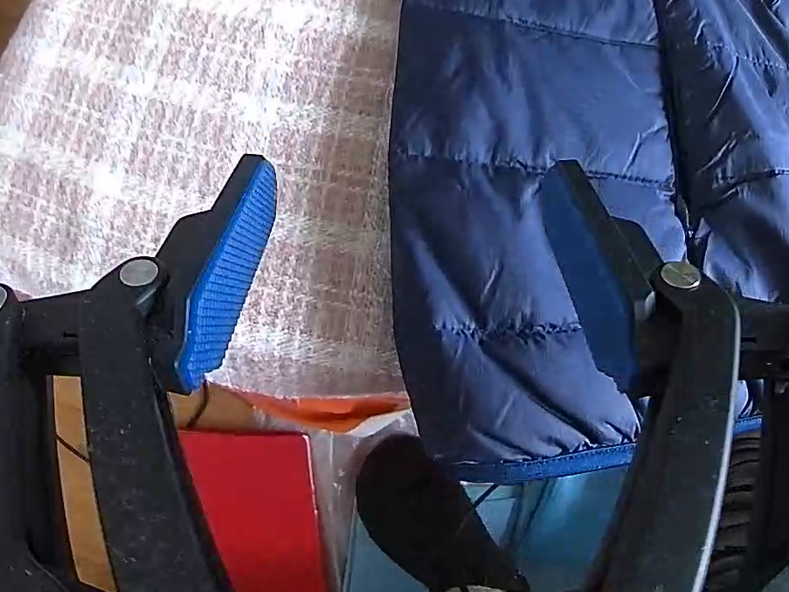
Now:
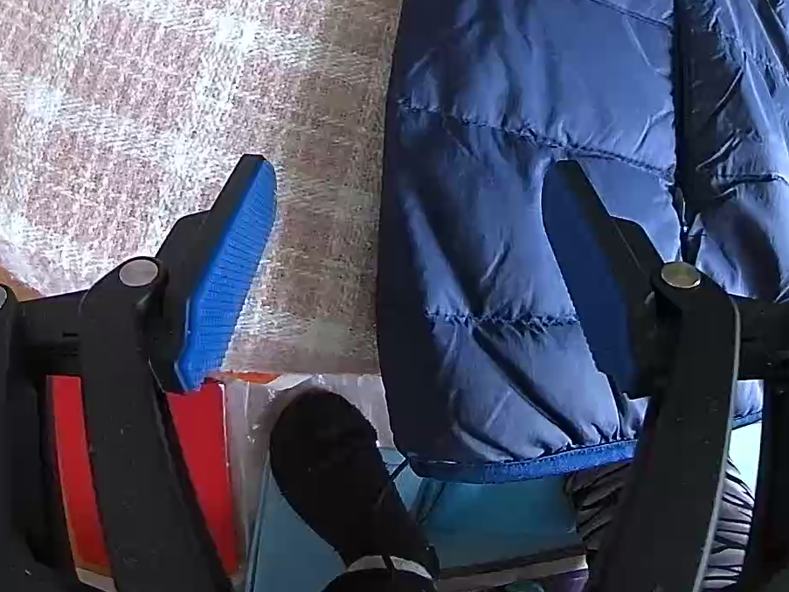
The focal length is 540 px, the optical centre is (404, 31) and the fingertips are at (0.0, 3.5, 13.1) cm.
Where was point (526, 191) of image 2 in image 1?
[516, 214]
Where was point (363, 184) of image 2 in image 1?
[380, 224]
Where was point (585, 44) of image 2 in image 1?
[568, 76]
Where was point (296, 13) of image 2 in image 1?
[309, 87]
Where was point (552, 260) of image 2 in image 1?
[554, 270]
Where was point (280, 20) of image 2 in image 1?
[297, 95]
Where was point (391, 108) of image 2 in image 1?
[392, 157]
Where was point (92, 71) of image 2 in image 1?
[145, 153]
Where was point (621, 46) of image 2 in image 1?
[605, 73]
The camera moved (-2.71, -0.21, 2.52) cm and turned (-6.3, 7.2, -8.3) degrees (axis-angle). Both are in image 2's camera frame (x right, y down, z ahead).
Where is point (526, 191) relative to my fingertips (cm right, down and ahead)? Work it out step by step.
Match in image 1: (516, 214)
Lens distortion: small
Without the rotation = (516, 214) rotated by (6.3, -7.2, 8.3) degrees = (422, 157)
Parallax in x = 422 - 526 = -104 px
Pixels from centre = 422 - 404 = 18 px
Depth = (focal length * move right - pixels from centre * move ahead) / parallax = (540 * (-2.71) - 18 * 2.52) / (-104) = (-1463.4 - 45.36) / (-104) = -1508.76 / (-104) = 14.5 cm
Right of the camera ≈ 3.4 cm
Down from the camera ≈ 4.5 cm
Offset = (right, down, depth) - fingertips = (3.4, 4.5, 14.5) - (0.0, 3.5, 13.1) = (3.4, 1.0, 1.4) cm
Would closing now pinch that exact spot? maybe
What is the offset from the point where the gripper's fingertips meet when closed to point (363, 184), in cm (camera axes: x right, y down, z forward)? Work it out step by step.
Match in image 1: (380, 224)
Lens distortion: small
Without the rotation = (380, 224) rotated by (6.3, -7.2, 8.3) degrees = (290, 152)
Parallax in x = 290 - 363 = -73 px
Pixels from centre = 290 - 404 = -114 px
Depth = (focal length * move right - pixels from centre * move ahead) / parallax = (540 * (-2.71) - (-114) * 2.52) / (-73) = (-1463.4 - (-287.28)) / (-73) = -1176.12 / (-73) = 16.1 cm
Right of the camera ≈ -1.3 cm
Down from the camera ≈ 4.7 cm
Offset = (right, down, depth) - fingertips = (-1.3, 4.7, 16.1) - (0.0, 3.5, 13.1) = (-1.3, 1.2, 3.0) cm
Would closing now pinch that exact spot? no
